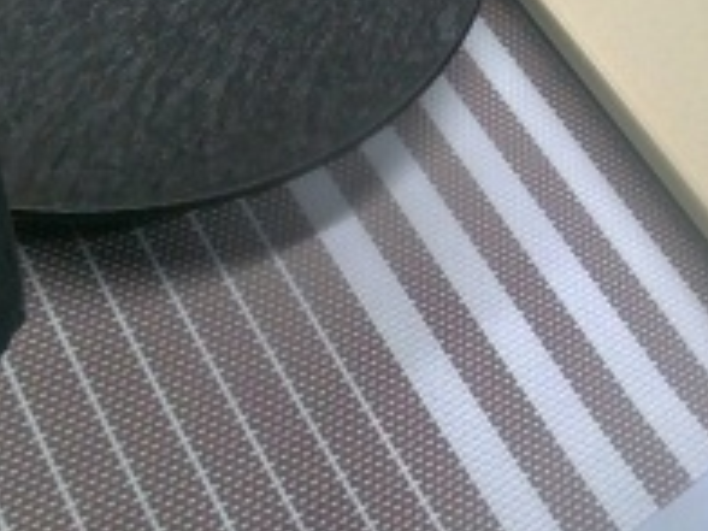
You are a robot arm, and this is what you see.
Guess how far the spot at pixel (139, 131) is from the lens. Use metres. I'd estimate 0.174 m.
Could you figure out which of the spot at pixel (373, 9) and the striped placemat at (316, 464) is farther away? The spot at pixel (373, 9) is more distant.
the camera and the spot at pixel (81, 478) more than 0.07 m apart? Yep.
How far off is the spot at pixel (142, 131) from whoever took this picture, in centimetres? Somewhere near 17.4 cm.
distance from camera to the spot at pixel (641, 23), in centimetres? The spot at pixel (641, 23) sits about 23.4 cm away.
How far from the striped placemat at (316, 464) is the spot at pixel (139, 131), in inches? About 3.3 in, straight-line.
